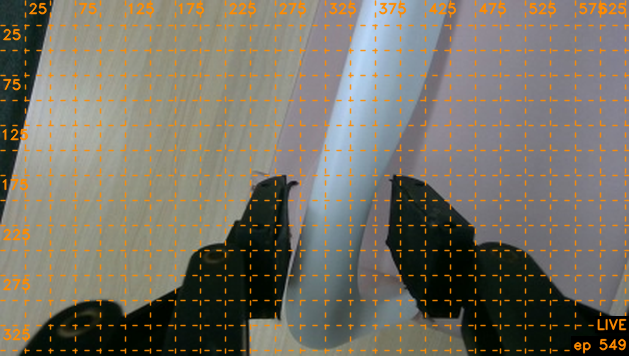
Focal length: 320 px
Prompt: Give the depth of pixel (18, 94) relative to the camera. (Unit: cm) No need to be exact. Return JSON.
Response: {"answer_cm": 109}

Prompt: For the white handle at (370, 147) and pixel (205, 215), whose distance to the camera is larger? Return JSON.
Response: {"answer": "pixel (205, 215)"}

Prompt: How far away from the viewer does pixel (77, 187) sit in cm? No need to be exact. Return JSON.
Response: {"answer_cm": 33}

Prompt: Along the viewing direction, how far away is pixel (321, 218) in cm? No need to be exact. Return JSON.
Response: {"answer_cm": 8}

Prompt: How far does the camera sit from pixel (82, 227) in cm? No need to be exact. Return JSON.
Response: {"answer_cm": 33}

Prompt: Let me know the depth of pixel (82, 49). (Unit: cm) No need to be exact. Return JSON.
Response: {"answer_cm": 33}

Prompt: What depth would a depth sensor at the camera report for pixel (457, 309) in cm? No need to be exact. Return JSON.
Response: {"answer_cm": 8}

